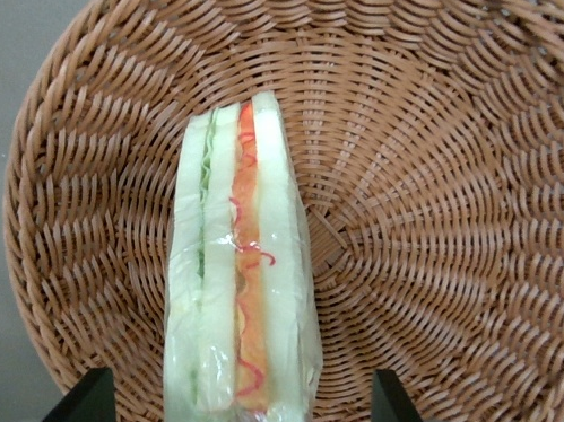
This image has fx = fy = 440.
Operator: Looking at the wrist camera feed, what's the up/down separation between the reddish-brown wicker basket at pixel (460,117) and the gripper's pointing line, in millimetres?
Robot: 101 up
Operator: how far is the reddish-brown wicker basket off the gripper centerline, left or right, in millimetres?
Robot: 105 to the right
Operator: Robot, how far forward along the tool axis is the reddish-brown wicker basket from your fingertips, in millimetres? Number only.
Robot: 76
